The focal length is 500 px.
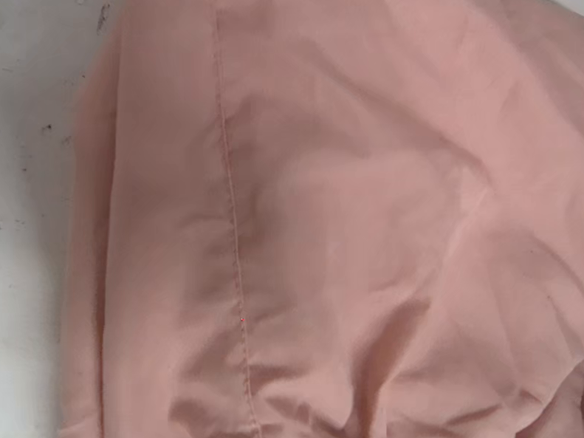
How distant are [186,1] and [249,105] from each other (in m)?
0.042

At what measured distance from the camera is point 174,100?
17.4 cm

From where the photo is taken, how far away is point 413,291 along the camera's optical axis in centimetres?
21.6

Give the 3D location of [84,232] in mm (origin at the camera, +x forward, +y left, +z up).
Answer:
(169, 73, -4)

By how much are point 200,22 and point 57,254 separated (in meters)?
0.094

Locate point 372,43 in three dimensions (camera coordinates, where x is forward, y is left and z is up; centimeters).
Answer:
(21.0, -3.2, 6.9)

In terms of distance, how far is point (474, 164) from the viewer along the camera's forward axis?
23.3 centimetres

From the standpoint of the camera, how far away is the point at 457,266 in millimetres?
232

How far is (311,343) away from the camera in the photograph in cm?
19.0

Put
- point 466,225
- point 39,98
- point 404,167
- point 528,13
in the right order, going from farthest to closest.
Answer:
1. point 528,13
2. point 466,225
3. point 404,167
4. point 39,98

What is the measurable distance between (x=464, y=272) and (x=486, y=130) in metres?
0.062

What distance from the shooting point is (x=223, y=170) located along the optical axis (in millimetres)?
181

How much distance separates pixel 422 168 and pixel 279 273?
76 mm

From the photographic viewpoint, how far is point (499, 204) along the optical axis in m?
0.243

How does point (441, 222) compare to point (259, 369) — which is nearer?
point (259, 369)

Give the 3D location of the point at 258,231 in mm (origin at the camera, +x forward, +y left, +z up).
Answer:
(184, 13, -4)

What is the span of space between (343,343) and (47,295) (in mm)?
112

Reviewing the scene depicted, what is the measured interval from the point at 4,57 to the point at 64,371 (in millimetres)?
104

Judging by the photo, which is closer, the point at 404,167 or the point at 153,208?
the point at 153,208

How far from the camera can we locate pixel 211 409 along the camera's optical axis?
0.179m

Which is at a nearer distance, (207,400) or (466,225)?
(207,400)

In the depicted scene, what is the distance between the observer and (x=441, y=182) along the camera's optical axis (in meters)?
0.220

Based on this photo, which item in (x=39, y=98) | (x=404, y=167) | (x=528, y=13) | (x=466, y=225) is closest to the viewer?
(x=39, y=98)
